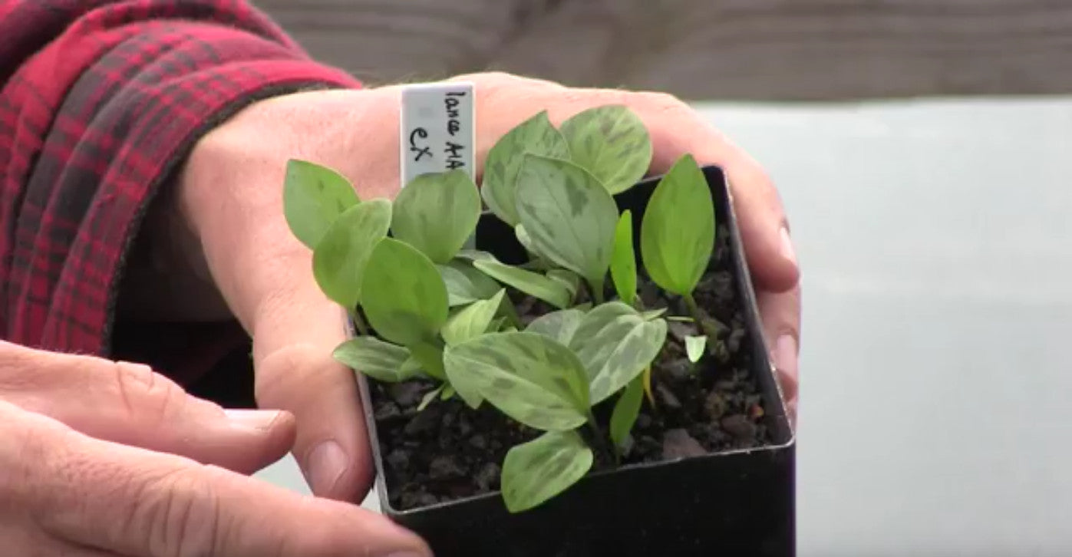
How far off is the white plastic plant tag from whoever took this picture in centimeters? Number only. 41.6
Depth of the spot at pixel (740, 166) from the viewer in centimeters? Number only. 48.7
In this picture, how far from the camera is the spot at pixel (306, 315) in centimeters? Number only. 45.1
